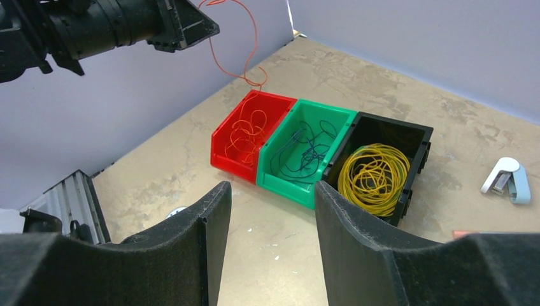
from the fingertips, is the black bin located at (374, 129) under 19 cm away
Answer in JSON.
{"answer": false}

